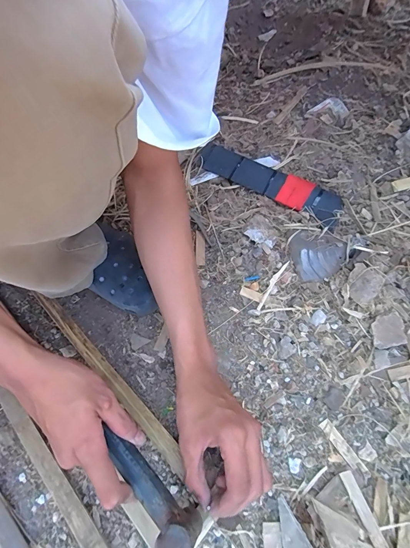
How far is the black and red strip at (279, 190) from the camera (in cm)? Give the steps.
Opposite edges: (201, 149), (337, 213)
Actual size ≈ 28.5 cm
Size in the image = √((337 − 201)² + (213 − 149)²) = 150 px
Focal length ≈ 300 px
Distance = focal length × actual size / size in the image = 300 × 28.5 / 150 = 57.0 cm
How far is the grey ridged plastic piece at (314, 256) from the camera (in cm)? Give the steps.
Opposite edges: (288, 251), (346, 251)
Actual size ≈ 9.4 cm
Size in the image = 346 − 288 = 58 px
Distance = focal length × actual size / size in the image = 300 × 9.4 / 58 = 48.6 cm
